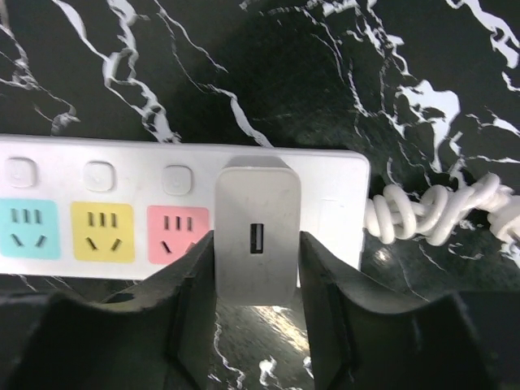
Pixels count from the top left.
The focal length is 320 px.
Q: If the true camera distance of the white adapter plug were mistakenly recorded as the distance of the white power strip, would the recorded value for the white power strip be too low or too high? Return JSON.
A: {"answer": "too low"}
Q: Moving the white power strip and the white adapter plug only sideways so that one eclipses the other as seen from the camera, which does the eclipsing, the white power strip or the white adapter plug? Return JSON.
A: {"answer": "the white adapter plug"}
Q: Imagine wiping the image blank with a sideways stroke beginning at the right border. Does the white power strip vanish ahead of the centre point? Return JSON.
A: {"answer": "no"}
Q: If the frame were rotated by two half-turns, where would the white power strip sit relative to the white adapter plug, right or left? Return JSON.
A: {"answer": "left"}
